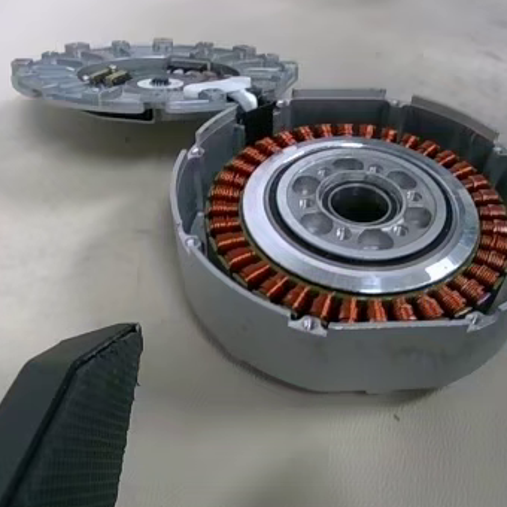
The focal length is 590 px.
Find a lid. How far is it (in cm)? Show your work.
Position in the image: (176, 90)
Opposite edges: (14, 85), (295, 75)
Size in pixels = √((295 − 14)² + (85 − 75)²) = 281 px
Actual size ≈ 8.1 cm
Distance from the camera = focal length × actual size ÷ size in pixels = 590 × 8.1 ÷ 281 = 17.0 cm
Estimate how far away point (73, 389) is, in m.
0.073
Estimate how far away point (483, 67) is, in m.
0.238
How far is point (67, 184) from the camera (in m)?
0.177
